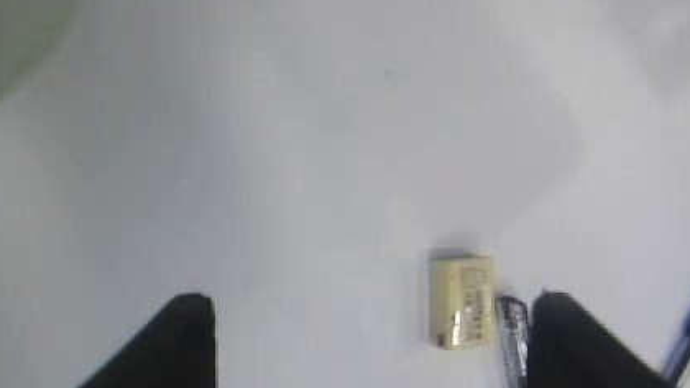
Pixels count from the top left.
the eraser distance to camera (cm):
29.6
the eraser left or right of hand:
right
